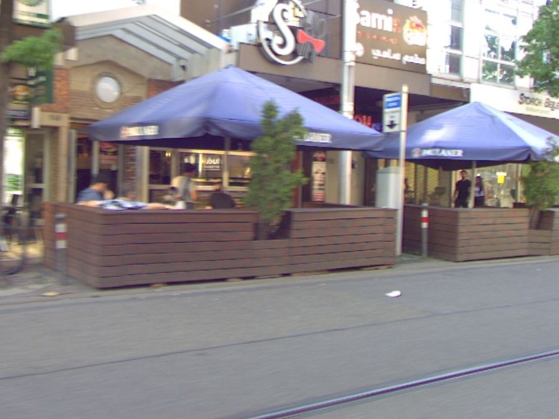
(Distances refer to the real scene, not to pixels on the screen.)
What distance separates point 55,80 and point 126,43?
6.41ft

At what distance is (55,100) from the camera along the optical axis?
12133 mm

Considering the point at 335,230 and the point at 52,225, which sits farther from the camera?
the point at 335,230

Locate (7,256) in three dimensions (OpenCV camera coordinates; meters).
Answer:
(-4.04, 0.70, 8.63)

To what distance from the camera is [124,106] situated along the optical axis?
11183mm

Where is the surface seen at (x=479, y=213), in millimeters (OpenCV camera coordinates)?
(3883, 50, 13296)

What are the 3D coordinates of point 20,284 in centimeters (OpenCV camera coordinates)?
(-330, 94, 746)

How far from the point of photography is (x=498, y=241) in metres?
13.9

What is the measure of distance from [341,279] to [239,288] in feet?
5.98

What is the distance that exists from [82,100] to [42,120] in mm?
1005

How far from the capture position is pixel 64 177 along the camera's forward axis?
12804 millimetres

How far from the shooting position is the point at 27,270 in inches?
333

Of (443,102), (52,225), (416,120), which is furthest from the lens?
(443,102)

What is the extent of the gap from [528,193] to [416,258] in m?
3.86

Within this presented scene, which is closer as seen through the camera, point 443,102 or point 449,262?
point 449,262

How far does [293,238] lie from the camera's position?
9.85m

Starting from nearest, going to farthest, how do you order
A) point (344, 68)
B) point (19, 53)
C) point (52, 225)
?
point (19, 53)
point (52, 225)
point (344, 68)

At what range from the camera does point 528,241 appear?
14.6 meters

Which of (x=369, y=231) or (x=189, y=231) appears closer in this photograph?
(x=189, y=231)

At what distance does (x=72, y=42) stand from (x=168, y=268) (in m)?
6.40

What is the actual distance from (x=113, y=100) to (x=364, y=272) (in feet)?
22.0

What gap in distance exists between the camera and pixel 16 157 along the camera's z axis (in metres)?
12.0

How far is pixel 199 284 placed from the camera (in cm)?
817
